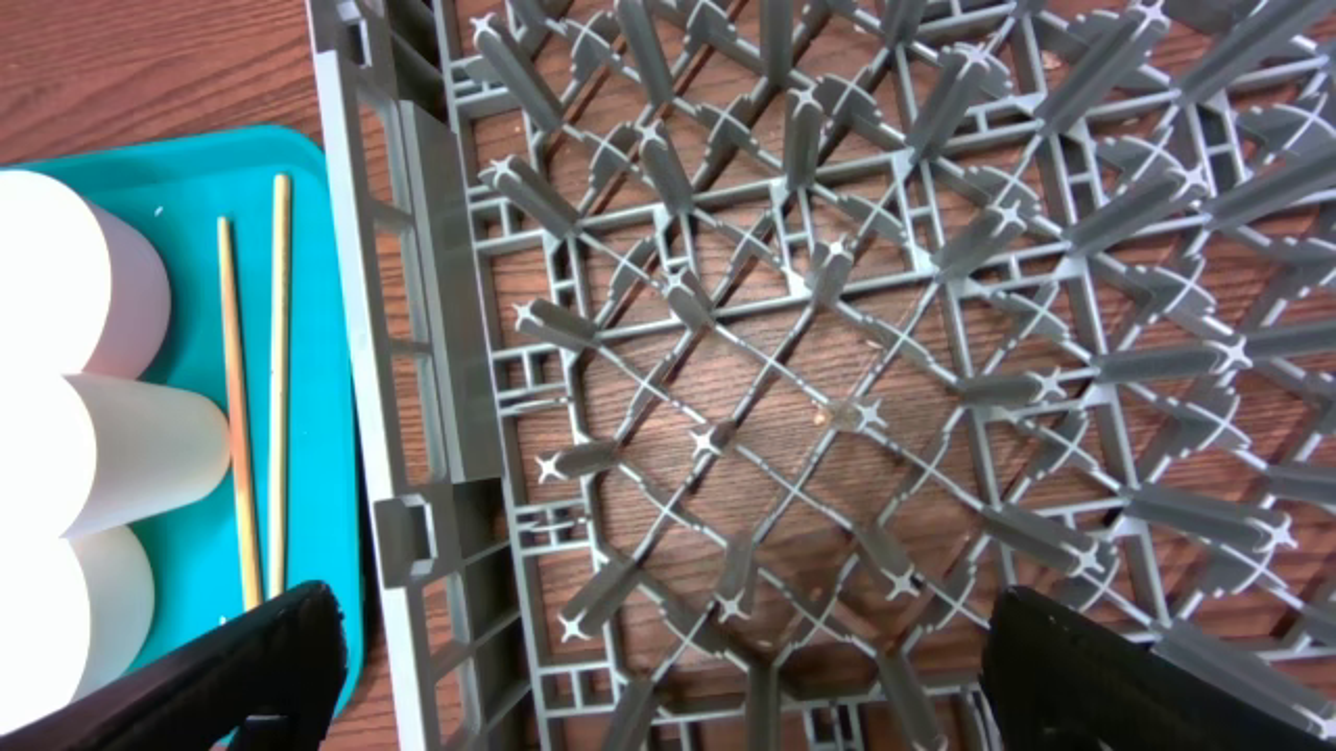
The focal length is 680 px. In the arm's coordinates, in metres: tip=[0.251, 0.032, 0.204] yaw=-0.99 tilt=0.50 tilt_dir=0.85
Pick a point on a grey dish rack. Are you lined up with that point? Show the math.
Grey dish rack: pixel (1226, 163)
Spot straight below the gripper: (731, 475)
Gap right in the image ≈ 0.196 m
Gap up in the image ≈ 0.129 m
Image right, in the arm's axes = (cos(yaw), sin(yaw)) = (cos(-0.99), sin(-0.99)) = (0.549, -0.836)
Image up, in the arm's axes = (-sin(yaw), cos(yaw)) = (0.836, 0.549)
Move = gap right × image right + gap up × image up = 0.196 × (0.549, -0.836) + 0.129 × (0.836, 0.549) = (0.215, -0.093) m
New position = tip + move = (0.251, 0.032) + (0.215, -0.093) = (0.466, -0.061) m
Length of the move = √(0.215² + (-0.093)²) = 0.234 m
Lined up (within 0.02 m)? 0.234 ≥ 0.02, so no
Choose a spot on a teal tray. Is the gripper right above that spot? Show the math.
Teal tray: pixel (174, 184)
Spot straight below the gripper: (731, 475)
Gap right in the image ≈ -0.303 m
Gap up in the image ≈ 0.149 m
Image right, in the arm's axes = (cos(yaw), sin(yaw)) = (cos(-0.99), sin(-0.99)) = (0.549, -0.836)
Image up, in the arm's axes = (-sin(yaw), cos(yaw)) = (0.836, 0.549)
Move = gap right × image right + gap up × image up = -0.303 × (0.549, -0.836) + 0.149 × (0.836, 0.549) = (-0.042, 0.335) m
New position = tip + move = (0.251, 0.032) + (-0.042, 0.335) = (0.209, 0.367) m
Length of the move = √((-0.042)² + 0.335²) = 0.338 m
Lined up (within 0.02 m)? 0.338 ≥ 0.02, so no
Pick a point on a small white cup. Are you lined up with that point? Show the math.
Small white cup: pixel (113, 445)
Spot straight below the gripper: (731, 475)
Gap right in the image ≈ -0.245 m
Gap up in the image ≈ 0.013 m
Image right, in the arm's axes = (cos(yaw), sin(yaw)) = (cos(-0.99), sin(-0.99)) = (0.549, -0.836)
Image up, in the arm's axes = (-sin(yaw), cos(yaw)) = (0.836, 0.549)
Move = gap right × image right + gap up × image up = -0.245 × (0.549, -0.836) + 0.013 × (0.836, 0.549) = (-0.124, 0.212) m
New position = tip + move = (0.251, 0.032) + (-0.124, 0.212) = (0.127, 0.244) m
Length of the move = √((-0.124)² + 0.212²) = 0.246 m
Lined up (within 0.02 m)? 0.246 ≥ 0.02, so no
